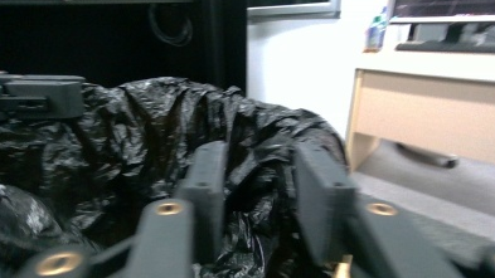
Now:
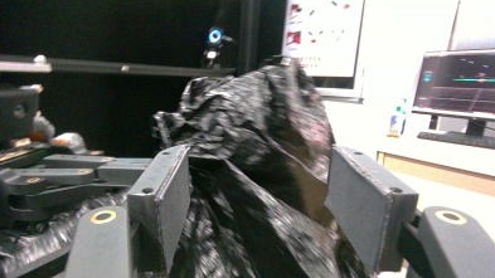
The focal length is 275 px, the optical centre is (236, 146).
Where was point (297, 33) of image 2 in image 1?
out of view
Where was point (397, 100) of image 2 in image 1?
[376, 9]
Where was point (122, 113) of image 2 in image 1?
[77, 55]
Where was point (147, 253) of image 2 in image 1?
on the gripper
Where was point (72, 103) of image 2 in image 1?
[13, 47]
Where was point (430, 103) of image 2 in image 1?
[409, 11]
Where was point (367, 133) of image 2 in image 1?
[345, 51]
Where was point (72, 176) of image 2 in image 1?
moved
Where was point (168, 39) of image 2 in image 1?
out of view
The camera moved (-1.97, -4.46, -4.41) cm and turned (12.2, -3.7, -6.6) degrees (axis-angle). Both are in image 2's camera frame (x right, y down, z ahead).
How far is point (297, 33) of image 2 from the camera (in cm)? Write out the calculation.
Same point in image 1: out of view, so can't triangulate
Depth by eye ≈ 158.0 cm
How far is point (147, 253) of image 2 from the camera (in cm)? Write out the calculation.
Same point in image 1: it moves with the camera, so can't triangulate
Depth by eye ≈ 7.5 cm
